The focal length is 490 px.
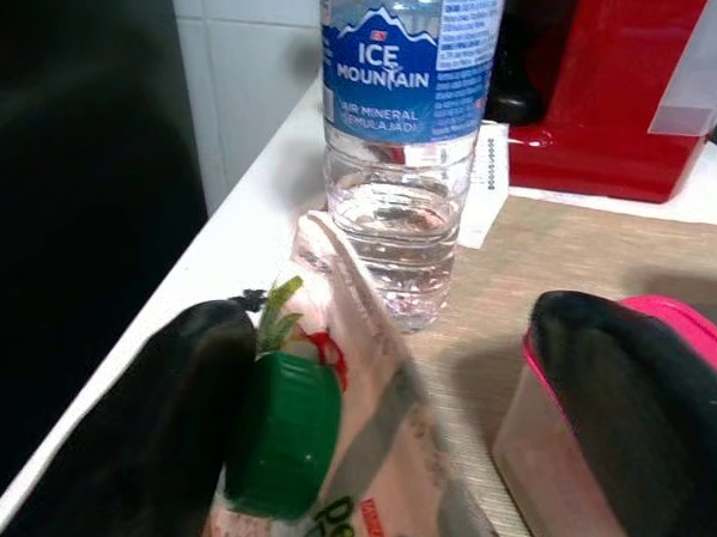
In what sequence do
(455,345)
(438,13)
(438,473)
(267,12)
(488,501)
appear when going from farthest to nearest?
(267,12), (455,345), (488,501), (438,13), (438,473)

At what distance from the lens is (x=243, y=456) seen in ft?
0.272

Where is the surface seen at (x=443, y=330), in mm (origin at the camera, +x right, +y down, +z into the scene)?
(40, 30, 232)

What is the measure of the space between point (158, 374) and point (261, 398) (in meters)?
0.024

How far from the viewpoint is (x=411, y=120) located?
150 millimetres

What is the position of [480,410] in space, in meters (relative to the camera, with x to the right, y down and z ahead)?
(0.050, 0.059, 0.202)

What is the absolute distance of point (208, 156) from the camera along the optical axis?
581 millimetres

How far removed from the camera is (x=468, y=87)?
0.491 feet

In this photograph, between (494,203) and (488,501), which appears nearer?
(488,501)

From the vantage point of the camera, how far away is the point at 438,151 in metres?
0.161

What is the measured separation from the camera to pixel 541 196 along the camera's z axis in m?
0.336

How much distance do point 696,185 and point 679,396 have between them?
37.0 centimetres

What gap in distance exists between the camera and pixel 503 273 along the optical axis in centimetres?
26.9

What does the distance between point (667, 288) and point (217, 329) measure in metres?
0.271

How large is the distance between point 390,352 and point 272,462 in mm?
28

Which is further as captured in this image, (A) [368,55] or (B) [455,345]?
(B) [455,345]

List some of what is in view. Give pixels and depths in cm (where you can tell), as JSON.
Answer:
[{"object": "clear water bottle", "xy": [406, 130]}, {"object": "green screw cap", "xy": [287, 434], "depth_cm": 8.3}, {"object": "small carton", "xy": [352, 452], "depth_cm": 8.5}]

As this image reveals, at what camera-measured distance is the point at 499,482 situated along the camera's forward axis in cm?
17.9
